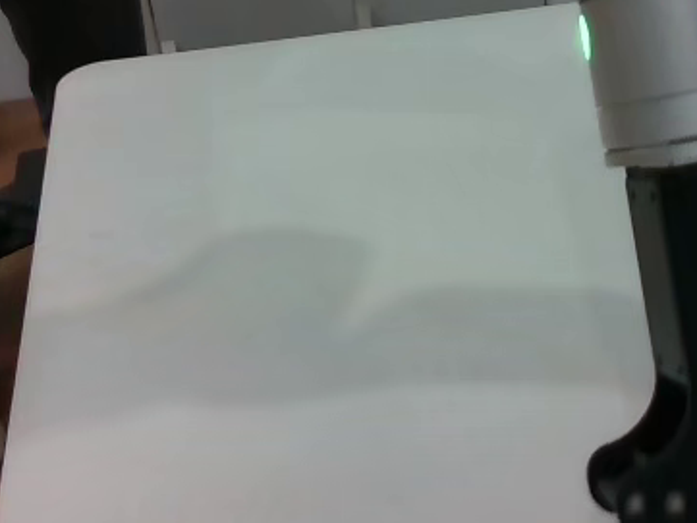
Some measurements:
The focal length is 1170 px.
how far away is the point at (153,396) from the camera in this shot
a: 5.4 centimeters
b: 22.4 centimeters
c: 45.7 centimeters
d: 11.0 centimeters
c
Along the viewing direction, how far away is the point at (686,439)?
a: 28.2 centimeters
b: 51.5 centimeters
a
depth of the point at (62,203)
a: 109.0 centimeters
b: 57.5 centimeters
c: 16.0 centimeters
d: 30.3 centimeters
b
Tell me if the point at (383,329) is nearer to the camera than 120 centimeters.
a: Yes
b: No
a
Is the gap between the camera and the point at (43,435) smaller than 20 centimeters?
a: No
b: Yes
a
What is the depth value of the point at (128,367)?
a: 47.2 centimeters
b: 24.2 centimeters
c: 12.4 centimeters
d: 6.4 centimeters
a
